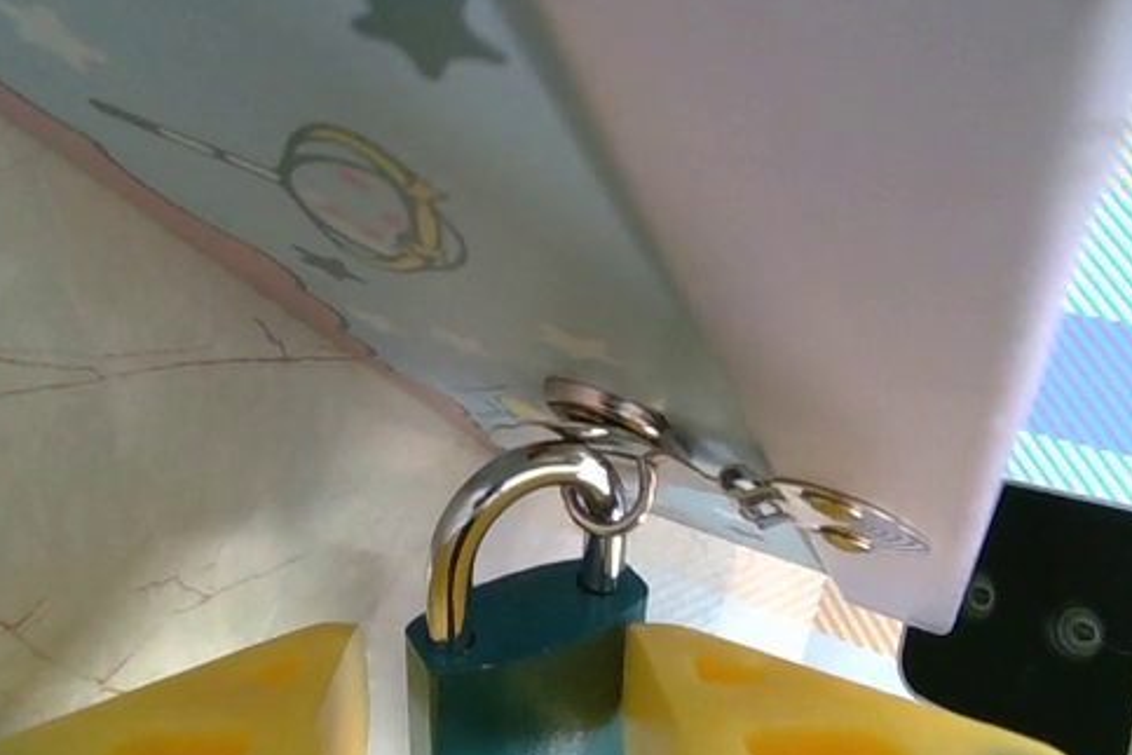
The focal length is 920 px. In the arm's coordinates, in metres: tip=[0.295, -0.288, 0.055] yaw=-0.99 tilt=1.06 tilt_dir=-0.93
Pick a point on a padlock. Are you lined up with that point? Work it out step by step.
Padlock: at (514, 730)
Spot straight below the gripper: (496, 670)
Offset right in the picture ≈ -0.002 m
Offset up in the picture ≈ -0.003 m
Picture right, in the arm's axes = (cos(yaw), sin(yaw)) = (cos(-0.99), sin(-0.99)) = (0.549, -0.836)
Picture up, in the arm's axes = (-sin(yaw), cos(yaw)) = (0.836, 0.549)
Move = offset right × picture right + offset up × picture up = -0.002 × (0.549, -0.836) + (-0.003) × (0.836, 0.549) = (-0.004, 0.000) m
Target = tip + move = (0.295, -0.288) + (-0.004, 0.000) = (0.291, -0.288) m
Length of the move = √((-0.004)² + 0.000²) = 0.004 m
Lined up (within 0.02 m)? 0.004 < 0.02, so yes
